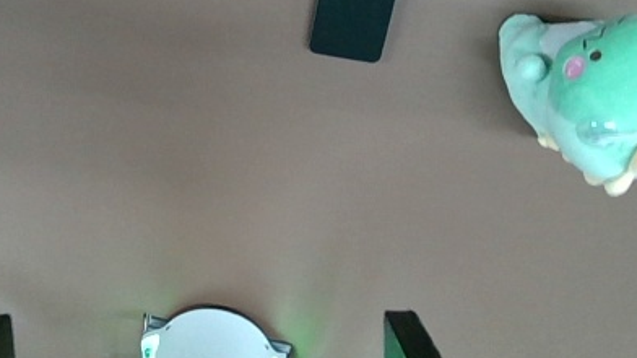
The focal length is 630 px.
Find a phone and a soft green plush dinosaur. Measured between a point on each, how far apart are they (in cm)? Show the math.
Phone: pixel (351, 12), depth ≈ 60.1 cm
Soft green plush dinosaur: pixel (608, 95), depth ≈ 44.3 cm
Gap across the image ≈ 17.4 cm
Depth gap = 60.1 − 44.3 = 15.8 cm
Straight-line distance = √(gap across the image² + depth gap²) = √(17.4² + 15.8²) = 23.5 cm
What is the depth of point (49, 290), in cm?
80.0
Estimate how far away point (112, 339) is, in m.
0.82
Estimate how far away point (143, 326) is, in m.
0.81
